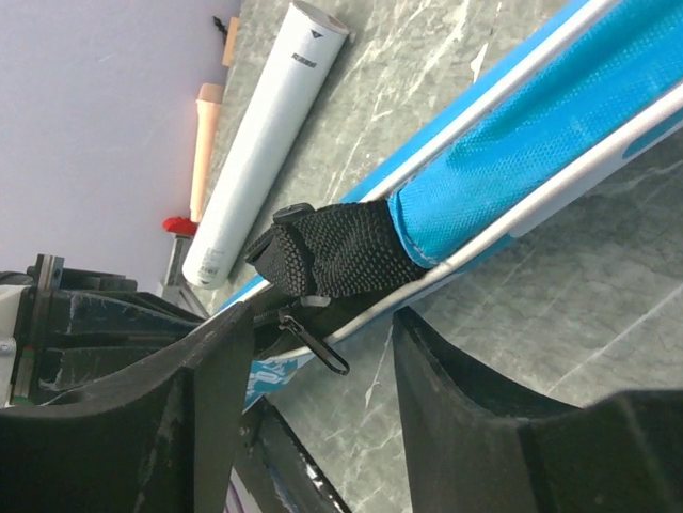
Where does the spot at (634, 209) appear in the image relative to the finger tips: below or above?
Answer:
above
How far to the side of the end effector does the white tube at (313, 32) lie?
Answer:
2.2 centimeters to the left
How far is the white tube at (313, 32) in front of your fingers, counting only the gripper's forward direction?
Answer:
approximately 38.4 centimeters
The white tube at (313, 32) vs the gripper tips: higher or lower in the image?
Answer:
higher
